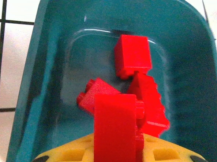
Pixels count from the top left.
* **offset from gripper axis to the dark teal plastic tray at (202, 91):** 4 inches to the right, 0 inches up.
